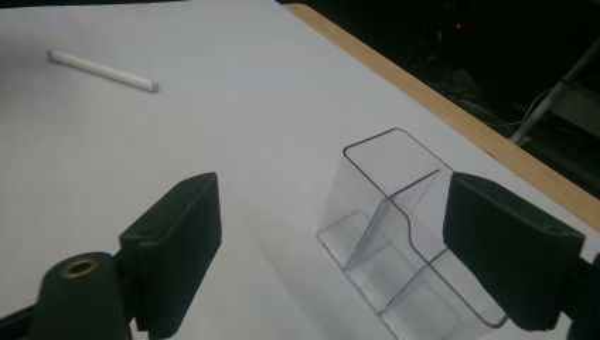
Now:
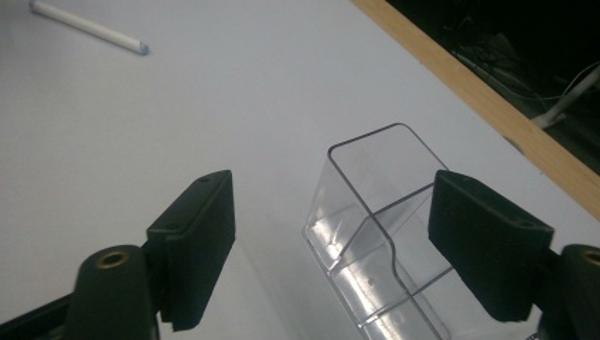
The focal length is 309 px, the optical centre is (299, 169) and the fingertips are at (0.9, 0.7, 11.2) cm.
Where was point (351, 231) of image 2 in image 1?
[363, 228]
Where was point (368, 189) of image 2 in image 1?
[381, 178]
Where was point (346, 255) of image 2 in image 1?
[360, 250]
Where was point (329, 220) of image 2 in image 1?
[340, 224]
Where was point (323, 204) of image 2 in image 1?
[336, 207]
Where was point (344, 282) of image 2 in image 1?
[361, 277]
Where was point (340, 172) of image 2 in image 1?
[355, 165]
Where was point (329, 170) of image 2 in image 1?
[344, 166]
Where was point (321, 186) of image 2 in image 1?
[337, 184]
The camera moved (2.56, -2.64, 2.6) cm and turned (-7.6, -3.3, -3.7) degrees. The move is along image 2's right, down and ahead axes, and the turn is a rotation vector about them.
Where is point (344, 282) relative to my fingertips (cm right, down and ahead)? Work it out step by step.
Same point in image 1: (361, 277)
Lens distortion: small
Without the rotation = (361, 277) rotated by (7.6, 3.3, 3.7) degrees = (371, 238)
Shift in y = 238 - 282 = -44 px
Pixels from centre = 238 - 169 = 69 px
Depth = (focal length * move down - pixels from centre * move ahead) / shift = (309 * (-2.64) - 69 * 2.6) / (-44) = (-815.76 - 179.4) / (-44) = -995.16 / (-44) = 22.6 cm
Right of the camera = (x - centre x) * depth / focal length = (344 - 299) * 22.6 / 309 = 3.3 cm
Down from the camera = (y - centre y) * depth / focal length = (282 - 169) * 22.6 / 309 = 8.3 cm
Offset = (right, down, depth) - fingertips = (3.3, 8.3, 22.6) - (0.9, 0.7, 11.2) = (2.4, 7.6, 11.4) cm
Would closing now pinch that exact spot? no
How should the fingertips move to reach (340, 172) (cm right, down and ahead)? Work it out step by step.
Same point in image 1: (355, 165)
Lens distortion: small
Without the rotation = (355, 165) rotated by (7.6, 3.3, 3.7) degrees = (376, 128)
Shift in y = 128 - 172 = -44 px
Pixels from centre = 128 - 169 = -41 px
Depth = (focal length * move down - pixels from centre * move ahead) / shift = (309 * (-2.64) - (-41) * 2.6) / (-44) = (-815.76 - (-106.6)) / (-44) = -709.16 / (-44) = 16.1 cm
Right of the camera = (x - centre x) * depth / focal length = (340 - 299) * 16.1 / 309 = 2.1 cm
Down from the camera = (y - centre y) * depth / focal length = (172 - 169) * 16.1 / 309 = 0.2 cm
Offset = (right, down, depth) - fingertips = (2.1, 0.2, 16.1) - (0.9, 0.7, 11.2) = (1.2, -0.5, 4.9) cm
Would closing now pinch that exact spot? no
